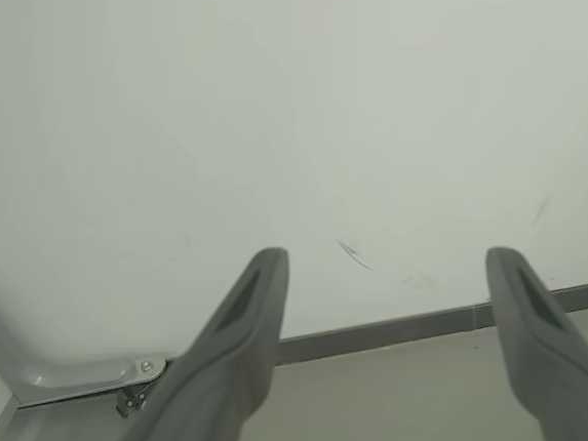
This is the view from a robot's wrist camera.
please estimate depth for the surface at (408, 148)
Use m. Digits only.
0.586
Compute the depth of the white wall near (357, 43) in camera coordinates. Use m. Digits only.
0.527
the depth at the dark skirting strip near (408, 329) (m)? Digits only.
0.732
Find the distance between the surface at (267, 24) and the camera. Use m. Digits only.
0.526
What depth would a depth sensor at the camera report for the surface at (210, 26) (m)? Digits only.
0.533
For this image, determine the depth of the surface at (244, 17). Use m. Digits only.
0.525
